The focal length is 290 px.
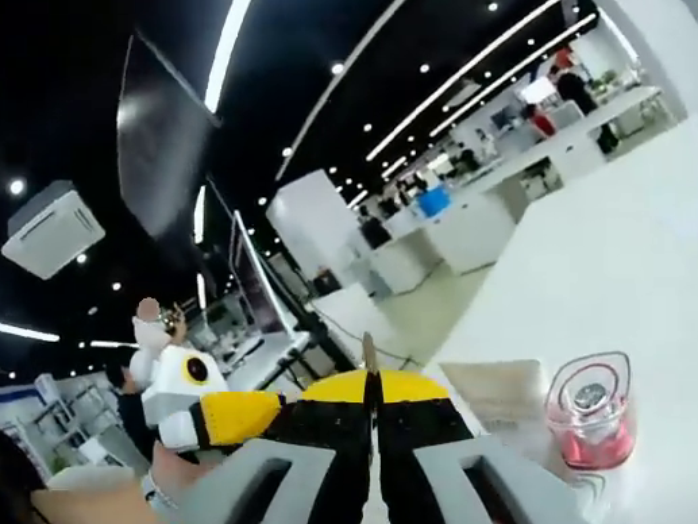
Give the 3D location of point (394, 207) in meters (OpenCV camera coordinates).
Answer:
(0.746, -0.895, 4.568)

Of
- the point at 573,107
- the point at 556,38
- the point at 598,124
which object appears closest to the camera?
the point at 598,124

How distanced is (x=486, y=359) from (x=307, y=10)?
8.758ft

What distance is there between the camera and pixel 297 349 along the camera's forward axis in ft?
1.475

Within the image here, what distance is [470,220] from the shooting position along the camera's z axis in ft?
8.474

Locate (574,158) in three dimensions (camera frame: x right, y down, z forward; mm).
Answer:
(1679, -763, 1540)

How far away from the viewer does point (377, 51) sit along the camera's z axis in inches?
105.79

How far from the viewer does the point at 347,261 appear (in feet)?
14.850

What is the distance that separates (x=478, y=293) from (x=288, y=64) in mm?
2748

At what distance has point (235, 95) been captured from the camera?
2.300 metres

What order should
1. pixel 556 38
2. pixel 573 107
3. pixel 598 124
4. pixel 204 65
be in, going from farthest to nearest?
pixel 556 38 > pixel 573 107 > pixel 204 65 > pixel 598 124

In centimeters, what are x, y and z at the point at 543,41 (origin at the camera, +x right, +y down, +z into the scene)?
(347.1, -404.6, 309.1)

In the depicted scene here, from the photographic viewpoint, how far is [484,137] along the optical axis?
434.2 centimetres

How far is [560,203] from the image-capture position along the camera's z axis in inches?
27.36

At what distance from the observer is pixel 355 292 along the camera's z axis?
85.70 inches

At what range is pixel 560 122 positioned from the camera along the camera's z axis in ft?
7.543

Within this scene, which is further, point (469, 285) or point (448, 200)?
point (448, 200)

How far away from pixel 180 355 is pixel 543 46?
6182 mm

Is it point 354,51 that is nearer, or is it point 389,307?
point 354,51

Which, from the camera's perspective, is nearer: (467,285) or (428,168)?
(467,285)

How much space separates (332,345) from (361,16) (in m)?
2.866

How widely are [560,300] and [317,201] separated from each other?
14.537ft

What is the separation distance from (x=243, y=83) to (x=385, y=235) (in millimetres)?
2635
